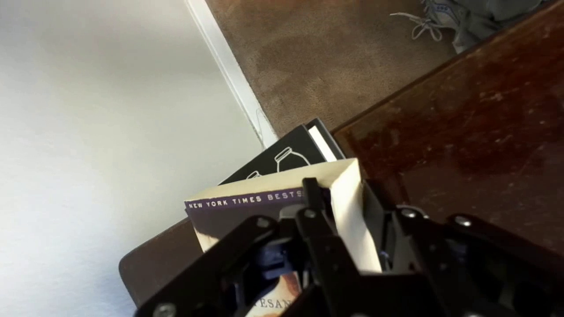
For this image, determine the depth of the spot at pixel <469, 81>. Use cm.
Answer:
Approximately 17.1 cm.
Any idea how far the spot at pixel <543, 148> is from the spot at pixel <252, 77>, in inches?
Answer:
Approximately 44.4 in.
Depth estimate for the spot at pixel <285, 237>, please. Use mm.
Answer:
Approximately 121 mm.
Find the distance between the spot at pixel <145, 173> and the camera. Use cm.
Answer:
Approximately 81.1 cm.
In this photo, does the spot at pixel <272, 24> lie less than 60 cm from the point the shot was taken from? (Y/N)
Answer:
N.
